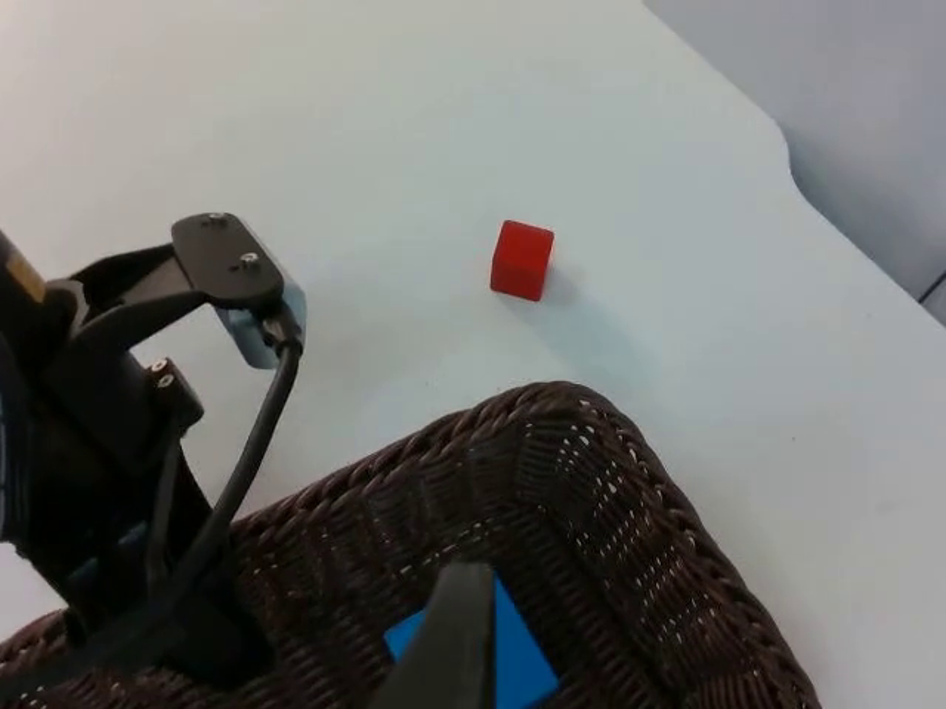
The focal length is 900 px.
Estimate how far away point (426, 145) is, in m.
0.542
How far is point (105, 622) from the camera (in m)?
0.267
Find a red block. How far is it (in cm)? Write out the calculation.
Position in the image: (521, 260)
Opposite edges: (513, 295), (530, 225)
Apparent size = √((530 − 513)² + (295 − 225)²) = 72 px
Physical size ≈ 3.9 cm
Distance = focal length × physical size ÷ apparent size = 900 × 3.9 ÷ 72 = 48.8 cm
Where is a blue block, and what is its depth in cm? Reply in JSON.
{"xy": [509, 650], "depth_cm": 34.2}
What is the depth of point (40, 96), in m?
0.539
